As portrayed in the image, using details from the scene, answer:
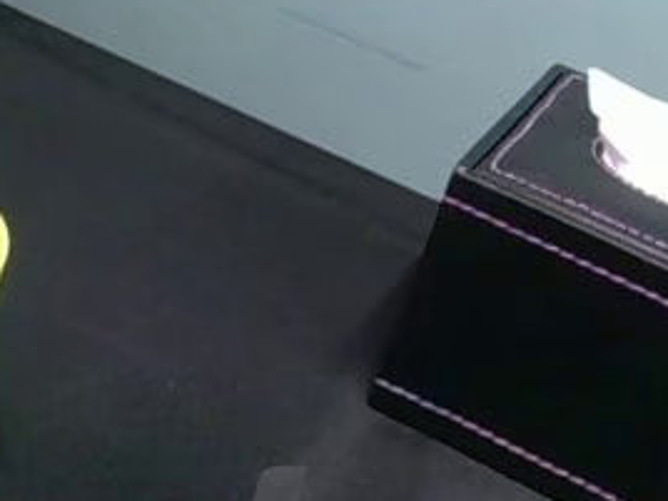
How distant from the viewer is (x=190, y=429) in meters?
0.309

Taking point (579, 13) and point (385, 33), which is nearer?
point (579, 13)

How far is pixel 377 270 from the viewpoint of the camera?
15.80 inches

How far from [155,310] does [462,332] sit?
0.360 ft

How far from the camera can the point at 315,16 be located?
0.730 meters

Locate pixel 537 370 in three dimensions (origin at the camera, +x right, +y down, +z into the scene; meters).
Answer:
(0.063, 0.037, 0.300)

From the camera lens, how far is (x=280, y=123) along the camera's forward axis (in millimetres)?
782

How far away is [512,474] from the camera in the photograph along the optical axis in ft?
1.056

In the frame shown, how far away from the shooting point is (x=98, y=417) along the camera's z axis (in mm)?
304

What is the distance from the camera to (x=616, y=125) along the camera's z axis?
1.018 feet

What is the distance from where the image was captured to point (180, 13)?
2.561 feet

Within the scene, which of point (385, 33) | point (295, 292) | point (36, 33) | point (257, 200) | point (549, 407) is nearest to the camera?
point (549, 407)

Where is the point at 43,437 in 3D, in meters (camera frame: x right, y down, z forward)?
(-0.081, 0.053, 0.293)

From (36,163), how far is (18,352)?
0.110m

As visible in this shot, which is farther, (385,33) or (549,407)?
(385,33)

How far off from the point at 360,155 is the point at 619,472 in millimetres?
487

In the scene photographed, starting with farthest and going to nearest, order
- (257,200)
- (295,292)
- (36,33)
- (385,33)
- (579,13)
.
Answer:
1. (385,33)
2. (579,13)
3. (36,33)
4. (257,200)
5. (295,292)

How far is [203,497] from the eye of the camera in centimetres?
28.9

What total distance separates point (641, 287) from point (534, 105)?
0.091 metres

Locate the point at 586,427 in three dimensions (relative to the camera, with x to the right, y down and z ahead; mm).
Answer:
(79, 55, 301)

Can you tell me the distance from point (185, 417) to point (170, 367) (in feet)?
0.075

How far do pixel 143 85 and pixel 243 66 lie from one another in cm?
30.5

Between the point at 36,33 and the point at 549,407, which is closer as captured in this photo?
the point at 549,407
